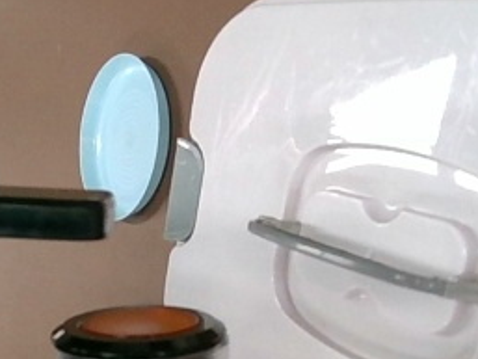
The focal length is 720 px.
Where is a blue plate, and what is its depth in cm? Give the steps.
Position in the image: (127, 112)
Endpoints: (125, 54), (125, 216)
Size in the image = 216 - 54 = 162 px
Real size ≈ 17.9 cm
Distance from the camera = focal length * real size / size in the image = 720 * 17.9 / 162 = 79.6 cm
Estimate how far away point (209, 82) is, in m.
0.428
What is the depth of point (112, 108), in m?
0.835
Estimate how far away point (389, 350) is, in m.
0.326
